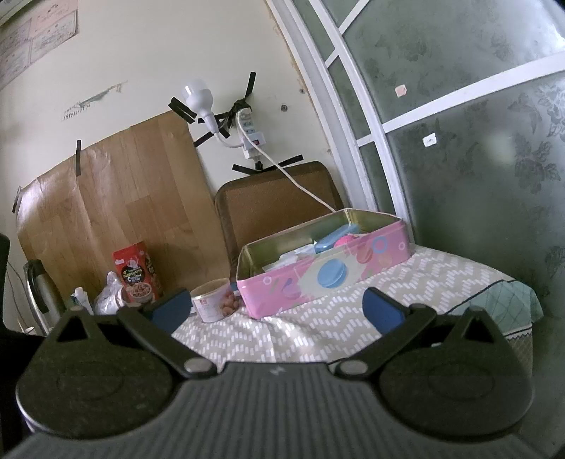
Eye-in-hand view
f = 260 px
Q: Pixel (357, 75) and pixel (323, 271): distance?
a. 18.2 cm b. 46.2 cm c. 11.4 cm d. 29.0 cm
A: b. 46.2 cm
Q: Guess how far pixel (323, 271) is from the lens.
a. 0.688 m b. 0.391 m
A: b. 0.391 m
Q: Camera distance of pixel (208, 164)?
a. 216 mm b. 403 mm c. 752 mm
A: c. 752 mm
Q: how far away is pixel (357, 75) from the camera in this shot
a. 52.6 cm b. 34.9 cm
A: a. 52.6 cm
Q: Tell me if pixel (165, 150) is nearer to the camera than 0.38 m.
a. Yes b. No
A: b. No
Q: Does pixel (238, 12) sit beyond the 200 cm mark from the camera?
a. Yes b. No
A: b. No
